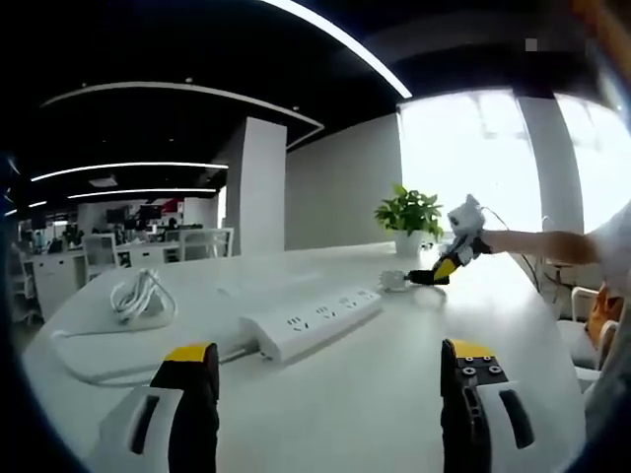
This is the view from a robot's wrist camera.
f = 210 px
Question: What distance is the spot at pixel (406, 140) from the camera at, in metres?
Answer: It's about 2.207 metres away.

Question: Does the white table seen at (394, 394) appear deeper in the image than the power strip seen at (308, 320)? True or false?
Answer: false

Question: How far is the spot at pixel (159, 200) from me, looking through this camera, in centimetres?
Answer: 385.6 centimetres.

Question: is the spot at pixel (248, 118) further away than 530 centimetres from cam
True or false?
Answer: false

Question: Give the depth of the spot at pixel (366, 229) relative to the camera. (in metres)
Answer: The camera is 2.692 metres from the spot at pixel (366, 229).

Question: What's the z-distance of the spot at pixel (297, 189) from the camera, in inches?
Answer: Somewhere near 140.6 inches.

